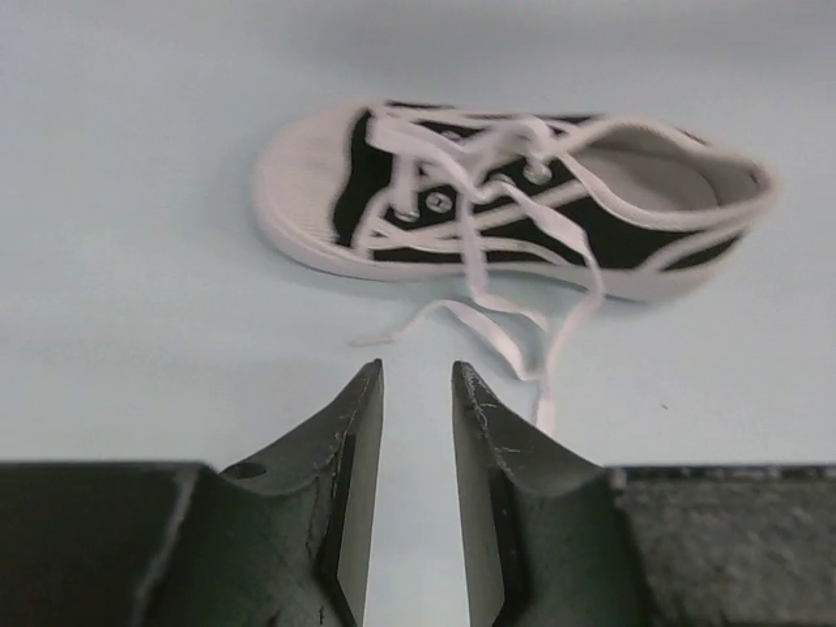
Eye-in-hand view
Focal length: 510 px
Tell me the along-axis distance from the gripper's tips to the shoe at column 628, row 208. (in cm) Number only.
8.7

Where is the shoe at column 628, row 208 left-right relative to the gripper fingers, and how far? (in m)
0.088 to the right

